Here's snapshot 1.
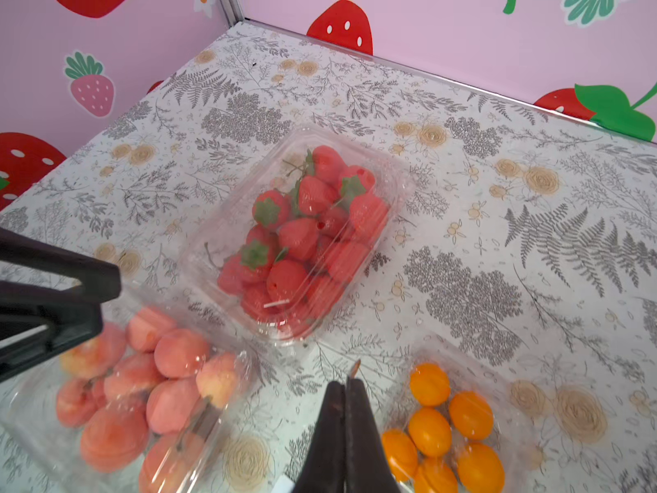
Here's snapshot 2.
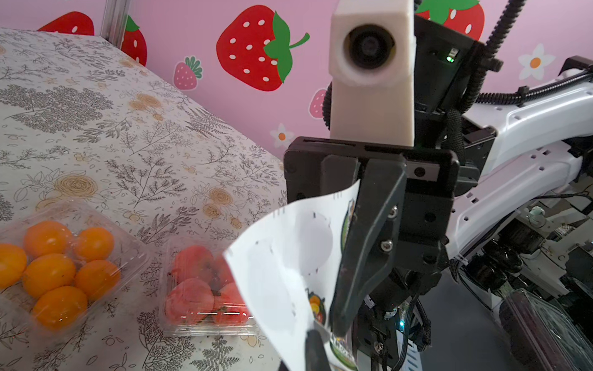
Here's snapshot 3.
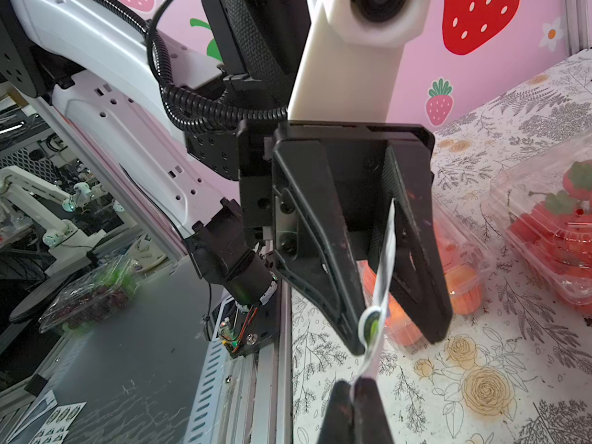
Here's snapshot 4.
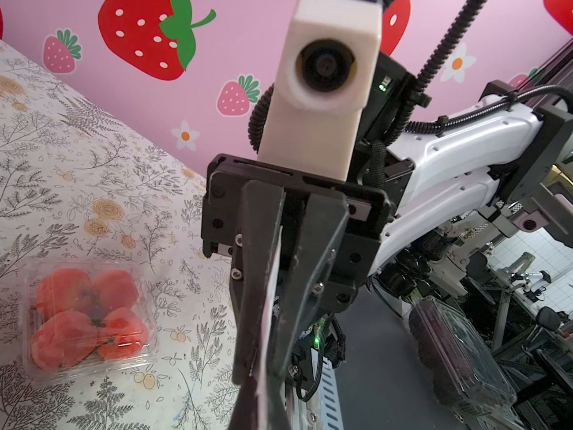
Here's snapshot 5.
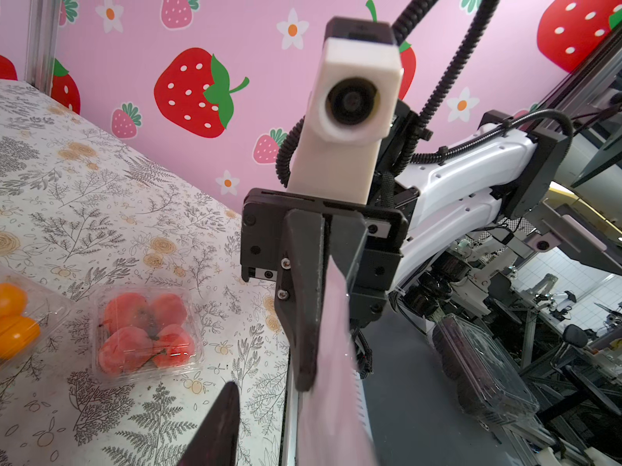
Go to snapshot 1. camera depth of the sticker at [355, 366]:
26.2 centimeters
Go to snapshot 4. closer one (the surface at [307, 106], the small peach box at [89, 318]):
The surface at [307, 106]
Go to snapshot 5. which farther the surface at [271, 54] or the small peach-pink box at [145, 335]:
The surface at [271, 54]
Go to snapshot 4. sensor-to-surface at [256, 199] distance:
12.8 centimeters
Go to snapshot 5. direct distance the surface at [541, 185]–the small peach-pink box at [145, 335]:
49.1 centimeters
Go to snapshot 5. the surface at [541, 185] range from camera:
36.6 centimeters
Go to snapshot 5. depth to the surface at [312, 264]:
11.1 centimeters
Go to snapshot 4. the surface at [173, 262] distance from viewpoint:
37.8 centimeters
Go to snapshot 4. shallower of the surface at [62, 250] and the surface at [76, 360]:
The surface at [76, 360]
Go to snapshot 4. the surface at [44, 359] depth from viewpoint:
18.6 centimeters
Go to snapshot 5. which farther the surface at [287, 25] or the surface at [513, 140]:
The surface at [287, 25]
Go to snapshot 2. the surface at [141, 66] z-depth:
66.8 centimeters
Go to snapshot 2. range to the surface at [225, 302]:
27.4 centimeters
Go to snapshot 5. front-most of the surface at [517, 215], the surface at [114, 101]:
The surface at [517, 215]
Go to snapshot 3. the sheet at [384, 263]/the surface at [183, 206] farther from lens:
The surface at [183, 206]
